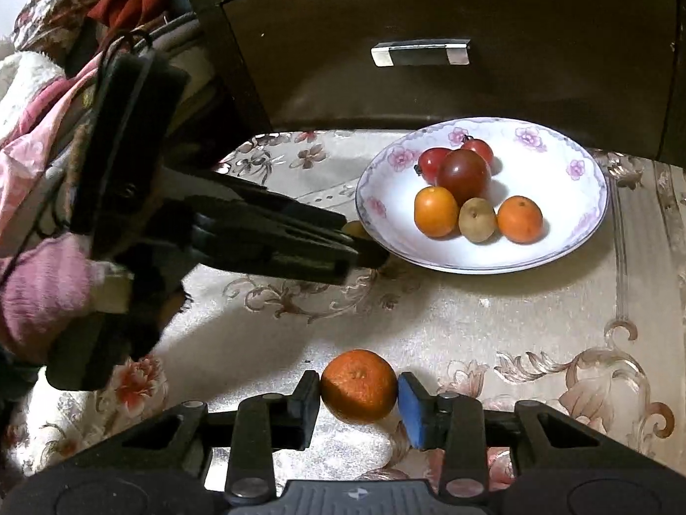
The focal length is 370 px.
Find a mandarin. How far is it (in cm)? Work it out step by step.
Location: (359, 386)
Opposite edges: (359, 349), (359, 424)
Apparent span = 424 - 349 = 75 px
Real span ≈ 2.9 cm
Distance = focal length × real span / apparent span = 370 × 2.9 / 75 = 14.3 cm
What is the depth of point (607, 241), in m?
0.214
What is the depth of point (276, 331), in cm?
24.5
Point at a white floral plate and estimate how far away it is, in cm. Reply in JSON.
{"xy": [576, 210], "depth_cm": 21.8}
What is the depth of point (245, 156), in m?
0.416
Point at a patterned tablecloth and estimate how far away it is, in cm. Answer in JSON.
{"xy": [556, 329], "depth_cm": 19.0}
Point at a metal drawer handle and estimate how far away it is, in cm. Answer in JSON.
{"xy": [420, 53], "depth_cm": 26.7}
